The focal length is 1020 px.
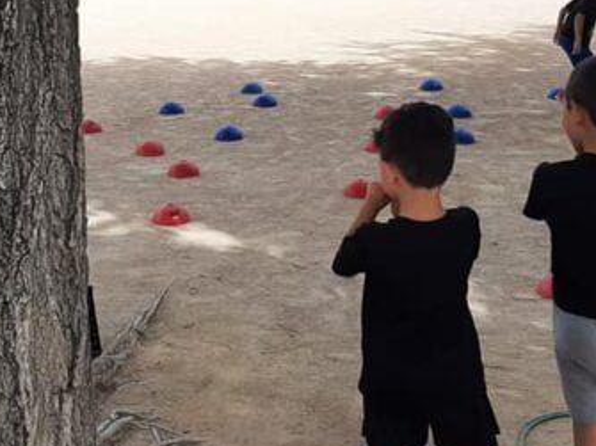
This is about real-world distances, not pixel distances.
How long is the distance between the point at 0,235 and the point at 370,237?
0.93 meters

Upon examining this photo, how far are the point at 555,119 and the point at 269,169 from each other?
2883 mm

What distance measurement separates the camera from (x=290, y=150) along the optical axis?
784cm

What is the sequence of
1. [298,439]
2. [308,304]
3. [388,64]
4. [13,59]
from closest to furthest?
[13,59], [298,439], [308,304], [388,64]

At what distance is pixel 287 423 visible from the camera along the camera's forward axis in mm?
3786

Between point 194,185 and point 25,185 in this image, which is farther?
point 194,185

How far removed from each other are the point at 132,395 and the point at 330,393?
77cm

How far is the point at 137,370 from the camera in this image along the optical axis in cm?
420

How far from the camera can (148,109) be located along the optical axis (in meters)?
9.41

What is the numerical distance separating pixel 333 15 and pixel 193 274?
11.8 meters

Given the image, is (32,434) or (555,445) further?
(555,445)

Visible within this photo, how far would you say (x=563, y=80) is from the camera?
10477mm

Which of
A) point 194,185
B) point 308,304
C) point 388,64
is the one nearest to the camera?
point 308,304

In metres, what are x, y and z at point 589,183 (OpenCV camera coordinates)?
(0.79, -0.11, 2.83)

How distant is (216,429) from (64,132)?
157cm

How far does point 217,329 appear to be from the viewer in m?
4.59

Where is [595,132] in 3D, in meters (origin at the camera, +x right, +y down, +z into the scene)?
(0.81, -0.25, 2.86)

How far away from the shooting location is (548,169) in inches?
115

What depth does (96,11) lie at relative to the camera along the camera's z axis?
56.7 ft

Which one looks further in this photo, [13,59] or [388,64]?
[388,64]

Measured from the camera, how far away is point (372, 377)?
276 cm

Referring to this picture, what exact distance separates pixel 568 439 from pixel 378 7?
14319 mm

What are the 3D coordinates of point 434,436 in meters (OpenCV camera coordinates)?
(0.36, 0.57, 2.81)
